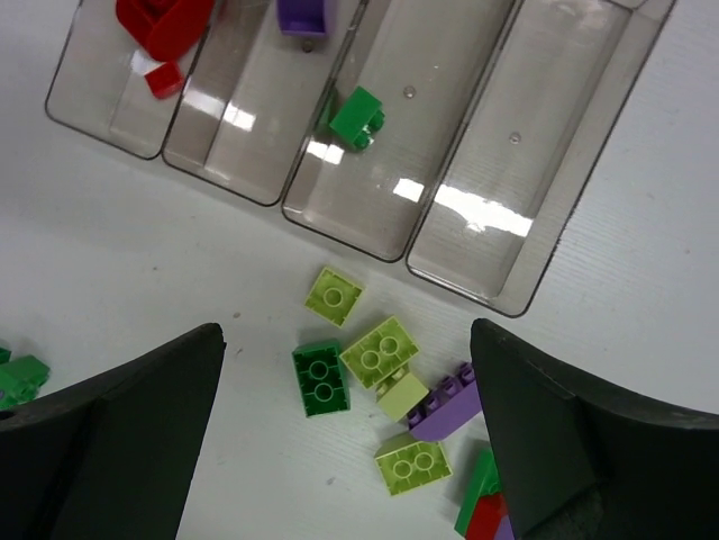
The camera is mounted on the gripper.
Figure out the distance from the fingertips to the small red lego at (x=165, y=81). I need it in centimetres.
25.5
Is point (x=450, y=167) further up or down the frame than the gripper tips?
up
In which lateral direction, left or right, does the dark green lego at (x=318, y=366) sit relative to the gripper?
left
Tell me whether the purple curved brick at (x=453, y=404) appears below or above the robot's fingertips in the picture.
below
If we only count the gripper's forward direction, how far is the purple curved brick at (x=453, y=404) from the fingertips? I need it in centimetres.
4.1
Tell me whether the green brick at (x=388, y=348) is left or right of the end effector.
right
